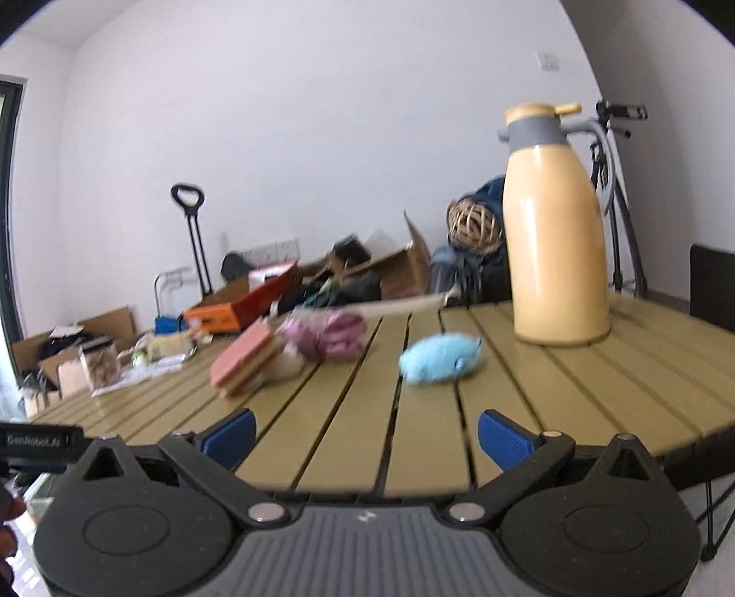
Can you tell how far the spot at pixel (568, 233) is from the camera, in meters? about 0.346 meters
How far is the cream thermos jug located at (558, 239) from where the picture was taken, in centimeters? about 35.3 centimeters
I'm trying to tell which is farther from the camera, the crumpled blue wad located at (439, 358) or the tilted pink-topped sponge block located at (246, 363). the tilted pink-topped sponge block
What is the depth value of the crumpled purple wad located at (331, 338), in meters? about 0.462 meters
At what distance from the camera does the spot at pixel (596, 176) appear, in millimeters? about 857 millimeters
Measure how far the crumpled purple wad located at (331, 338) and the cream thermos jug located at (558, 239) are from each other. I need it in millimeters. about 321 millimeters
